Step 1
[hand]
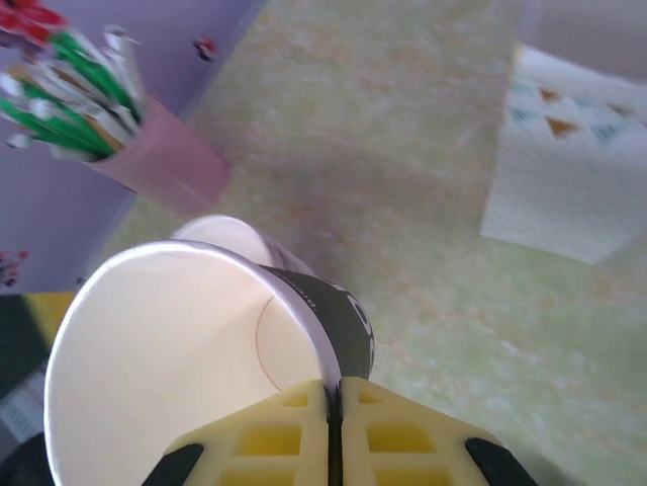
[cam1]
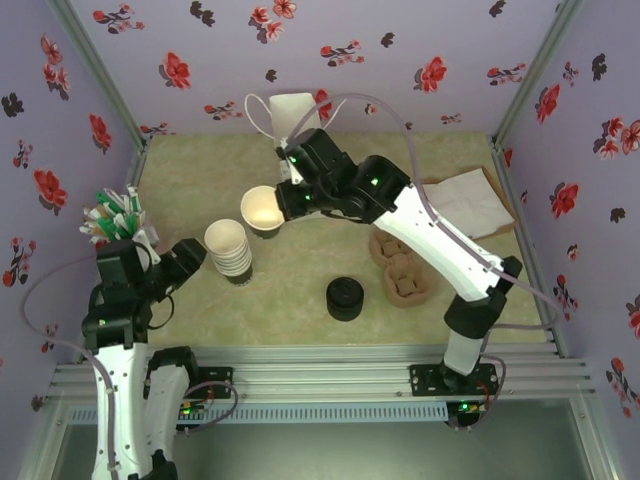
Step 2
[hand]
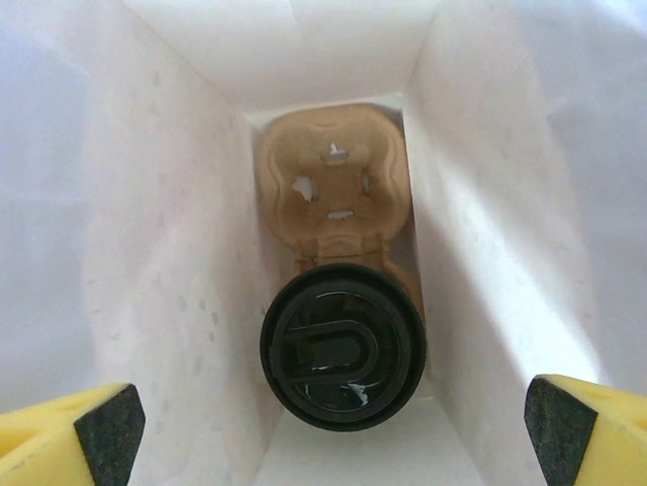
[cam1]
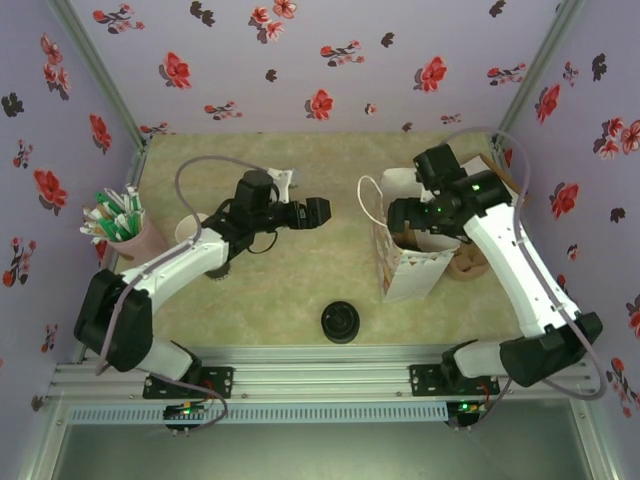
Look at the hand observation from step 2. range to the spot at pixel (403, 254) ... 292 mm
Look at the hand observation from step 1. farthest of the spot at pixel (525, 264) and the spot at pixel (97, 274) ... the spot at pixel (525, 264)
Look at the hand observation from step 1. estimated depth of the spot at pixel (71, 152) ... 392 mm
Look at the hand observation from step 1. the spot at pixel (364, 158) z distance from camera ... 491 mm
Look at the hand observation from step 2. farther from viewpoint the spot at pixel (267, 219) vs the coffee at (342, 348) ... the spot at pixel (267, 219)
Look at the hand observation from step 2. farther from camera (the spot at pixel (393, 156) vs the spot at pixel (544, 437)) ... the spot at pixel (393, 156)
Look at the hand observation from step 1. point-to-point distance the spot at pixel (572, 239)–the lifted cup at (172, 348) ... 334 mm
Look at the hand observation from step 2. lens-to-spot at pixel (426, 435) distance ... 222 mm
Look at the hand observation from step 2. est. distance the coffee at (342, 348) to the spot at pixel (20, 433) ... 150 mm
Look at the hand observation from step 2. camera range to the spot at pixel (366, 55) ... 191 mm
